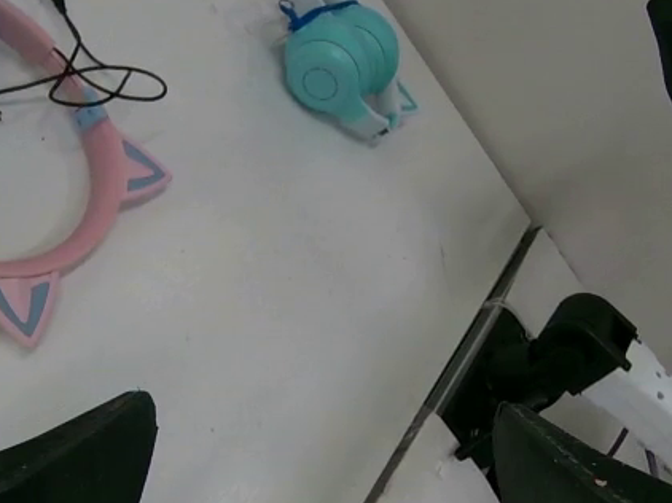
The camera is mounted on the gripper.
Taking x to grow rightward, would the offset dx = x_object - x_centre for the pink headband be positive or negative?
negative
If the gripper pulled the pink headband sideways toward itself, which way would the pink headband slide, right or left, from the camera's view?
right
